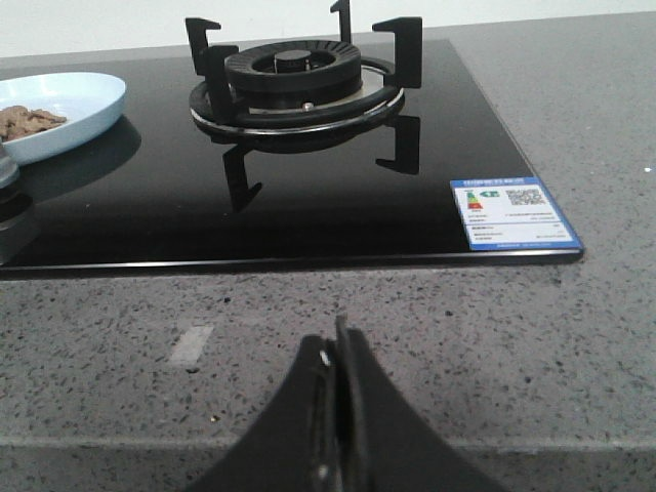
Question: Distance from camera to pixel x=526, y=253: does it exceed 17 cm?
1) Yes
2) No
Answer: 1) Yes

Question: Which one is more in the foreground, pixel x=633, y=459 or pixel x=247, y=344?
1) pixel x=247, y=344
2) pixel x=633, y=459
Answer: 2) pixel x=633, y=459

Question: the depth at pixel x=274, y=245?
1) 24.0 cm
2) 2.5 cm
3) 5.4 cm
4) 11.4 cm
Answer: 1) 24.0 cm

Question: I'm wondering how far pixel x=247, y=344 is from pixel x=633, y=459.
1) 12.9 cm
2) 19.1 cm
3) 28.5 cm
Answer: 1) 12.9 cm

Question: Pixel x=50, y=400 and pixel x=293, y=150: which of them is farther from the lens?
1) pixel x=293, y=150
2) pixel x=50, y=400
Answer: 1) pixel x=293, y=150

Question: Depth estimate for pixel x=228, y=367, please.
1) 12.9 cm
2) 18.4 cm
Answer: 2) 18.4 cm

